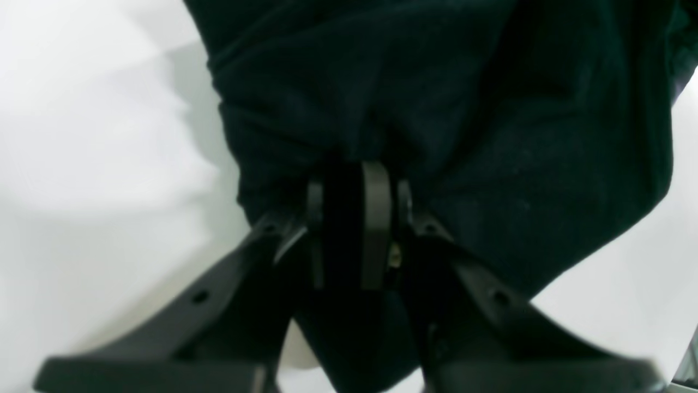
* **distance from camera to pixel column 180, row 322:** 0.056 metres.
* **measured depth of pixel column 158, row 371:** 0.041 metres.
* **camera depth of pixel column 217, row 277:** 0.069 metres.
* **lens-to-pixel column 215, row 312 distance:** 0.058 metres.
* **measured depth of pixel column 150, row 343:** 0.051 metres.
